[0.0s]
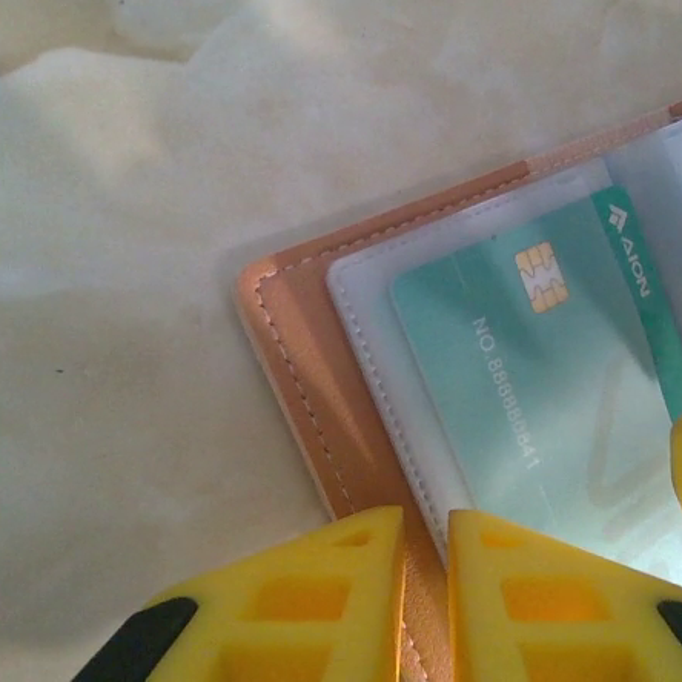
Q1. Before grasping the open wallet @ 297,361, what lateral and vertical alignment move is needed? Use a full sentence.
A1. To center the open wallet @ 297,361 on the tool axis, the gripper moves 2.0 cm to the left and 2.5 cm up.

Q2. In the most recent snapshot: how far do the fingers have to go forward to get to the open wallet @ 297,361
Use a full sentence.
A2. Along the gripper's pointing direction, the open wallet @ 297,361 lies ahead of the fingertips by 1.2 cm.

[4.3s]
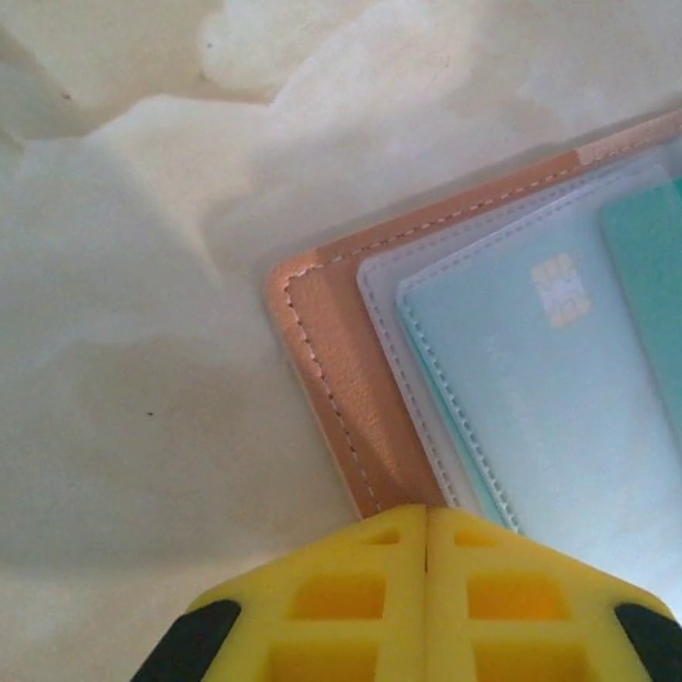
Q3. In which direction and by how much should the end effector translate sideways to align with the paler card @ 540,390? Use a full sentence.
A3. Relative to the jaws, the side-to-side position of the paler card @ 540,390 is 1.8 cm to the right.

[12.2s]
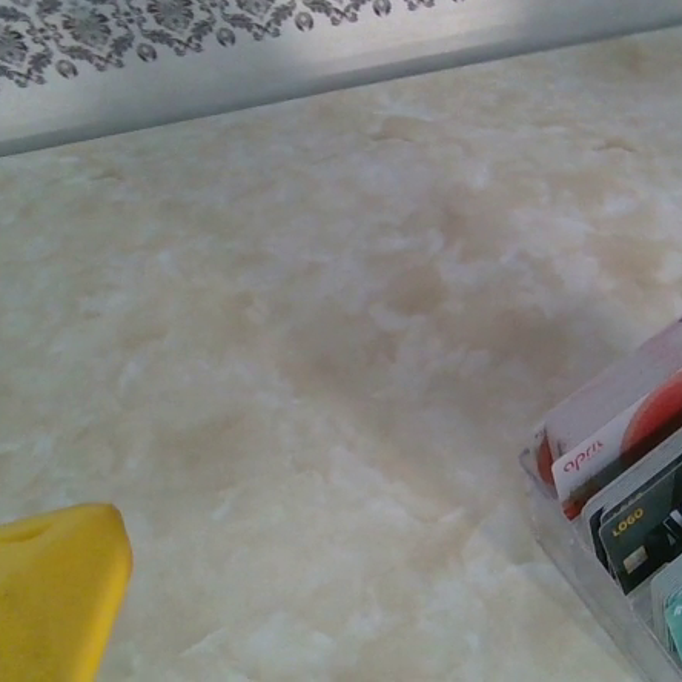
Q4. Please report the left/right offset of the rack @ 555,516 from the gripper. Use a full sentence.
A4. The sideways correction needed to align the end effector with the rack @ 555,516 is 5.4 cm to the right.

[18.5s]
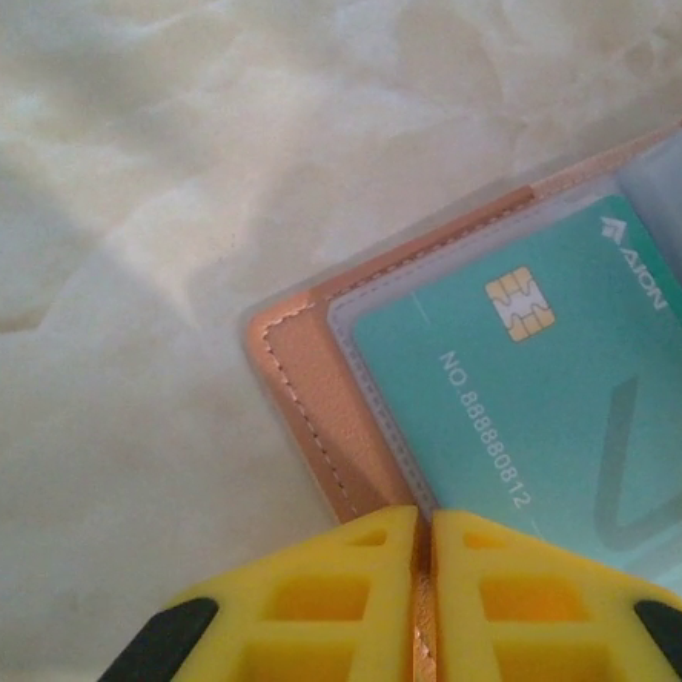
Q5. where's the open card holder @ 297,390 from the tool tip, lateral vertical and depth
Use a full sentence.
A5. Seen from the gripper's frame, the fingertips reach the open card holder @ 297,390 by moving 2.1 cm to the left, 2.0 cm up and 1.2 cm forward.

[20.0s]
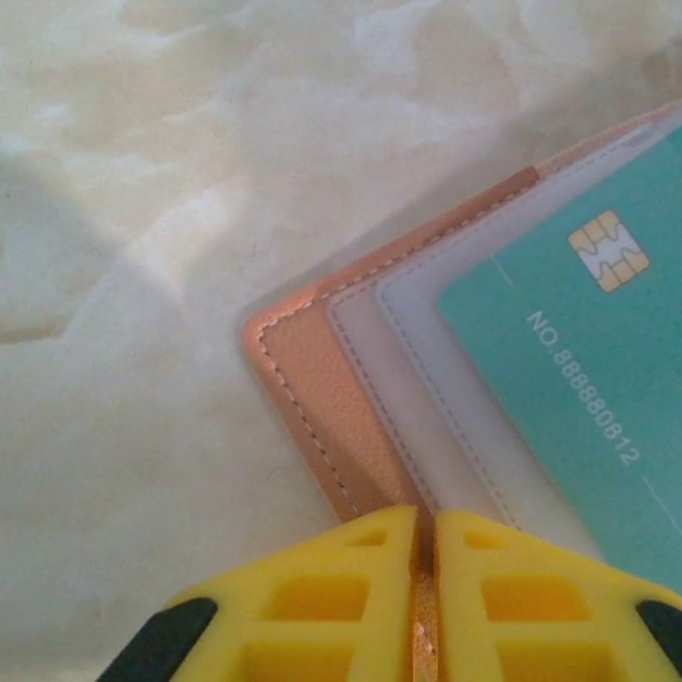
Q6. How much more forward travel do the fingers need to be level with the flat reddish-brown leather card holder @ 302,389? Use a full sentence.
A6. The fingertips would draw level with the flat reddish-brown leather card holder @ 302,389 after a forward move of 1.3 cm.

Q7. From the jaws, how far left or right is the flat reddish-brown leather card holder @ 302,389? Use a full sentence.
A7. The lateral shift required before the jaws line up with the flat reddish-brown leather card holder @ 302,389 is 2.0 cm to the left.

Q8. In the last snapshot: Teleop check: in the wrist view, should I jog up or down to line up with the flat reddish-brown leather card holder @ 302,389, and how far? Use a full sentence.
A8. Viewed through the wrist-mounted camera, the flat reddish-brown leather card holder @ 302,389 is displaced vertically from the gripper's boresight by 1.9 cm up.

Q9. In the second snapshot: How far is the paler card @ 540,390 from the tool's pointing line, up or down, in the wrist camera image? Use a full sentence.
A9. For the arm to point straight at the paler card @ 540,390, its up/down shift in the gripper's own frame is 1.9 cm up.

